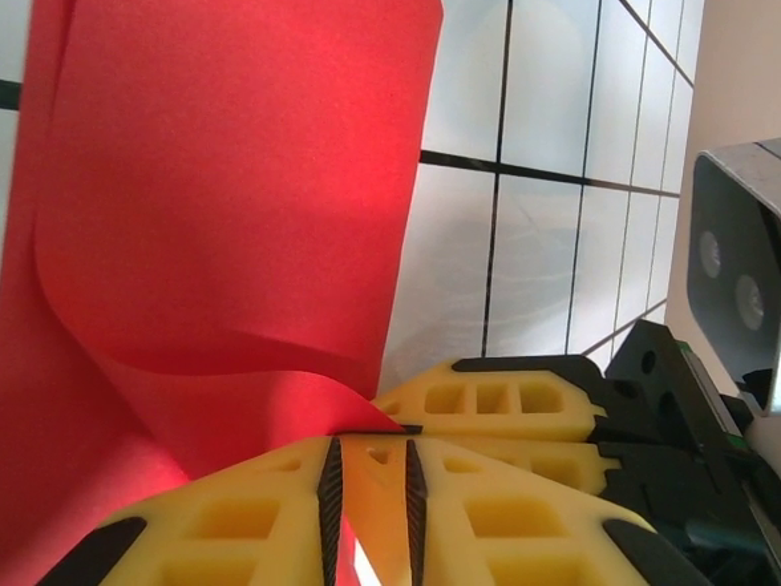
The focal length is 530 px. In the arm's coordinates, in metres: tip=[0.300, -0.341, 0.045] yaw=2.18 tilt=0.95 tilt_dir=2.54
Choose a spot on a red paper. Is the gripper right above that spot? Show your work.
Red paper: pixel (223, 101)
Spot straight below the gripper: (262, 416)
Offset right in the picture ≈ -0.003 m
Offset up in the picture ≈ 0.064 m
Picture right, in the arm's axes = (cos(yaw), sin(yaw)) = (cos(2.18), sin(2.18)) = (-0.572, 0.820)
Picture up, in the arm's axes = (-sin(yaw), cos(yaw)) = (-0.820, -0.572)
Move = offset right · picture right + offset up · picture up = -0.003 · (-0.572, 0.820) + 0.064 · (-0.820, -0.572) = (-0.051, -0.039) m
Goal = tip + move = (0.300, -0.341) + (-0.051, -0.039) = (0.249, -0.380) m
Length of the move = √((-0.051)² + (-0.039)²) = 0.064 m
Lined up (within 0.02 m)? 0.064 ≥ 0.02, so no
